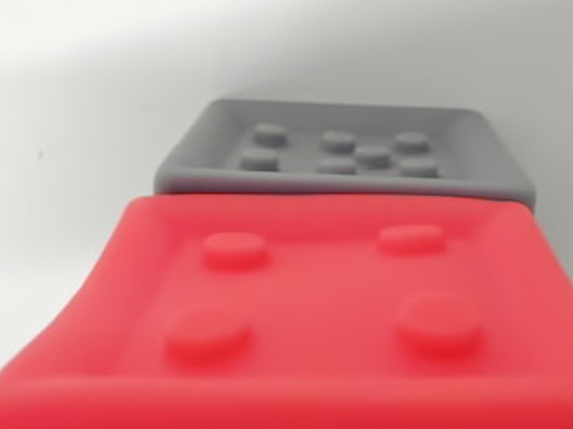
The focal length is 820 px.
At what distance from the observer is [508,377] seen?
69 mm

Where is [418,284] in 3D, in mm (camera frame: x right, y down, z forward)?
(14, 7, 87)

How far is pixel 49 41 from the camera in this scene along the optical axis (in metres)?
0.162

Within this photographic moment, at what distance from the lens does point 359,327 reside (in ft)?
0.256

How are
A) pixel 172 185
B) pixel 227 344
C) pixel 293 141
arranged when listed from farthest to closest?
pixel 293 141
pixel 172 185
pixel 227 344

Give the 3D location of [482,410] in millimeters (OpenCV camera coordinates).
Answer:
(16, 16, 66)

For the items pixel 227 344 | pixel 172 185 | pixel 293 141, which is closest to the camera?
pixel 227 344

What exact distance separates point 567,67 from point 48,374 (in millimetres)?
121

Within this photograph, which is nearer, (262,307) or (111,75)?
(262,307)

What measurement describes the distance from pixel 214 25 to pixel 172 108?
19mm

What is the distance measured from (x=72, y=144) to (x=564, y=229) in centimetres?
10.1

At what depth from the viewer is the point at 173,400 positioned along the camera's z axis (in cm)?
6.8

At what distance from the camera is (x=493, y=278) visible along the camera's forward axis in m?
0.088

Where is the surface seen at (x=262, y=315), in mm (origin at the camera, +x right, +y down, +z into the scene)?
(-2, 10, 81)

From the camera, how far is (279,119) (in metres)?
0.159

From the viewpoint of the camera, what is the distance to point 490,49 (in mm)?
156

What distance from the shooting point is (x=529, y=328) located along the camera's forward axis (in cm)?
7.7

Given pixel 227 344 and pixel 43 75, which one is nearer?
pixel 227 344

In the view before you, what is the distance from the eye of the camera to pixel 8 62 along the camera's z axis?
0.539 ft

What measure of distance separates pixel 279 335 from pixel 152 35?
98mm

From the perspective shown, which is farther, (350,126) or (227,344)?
(350,126)

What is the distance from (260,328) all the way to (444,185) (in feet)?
0.159

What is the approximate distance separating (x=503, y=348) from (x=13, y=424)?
42mm
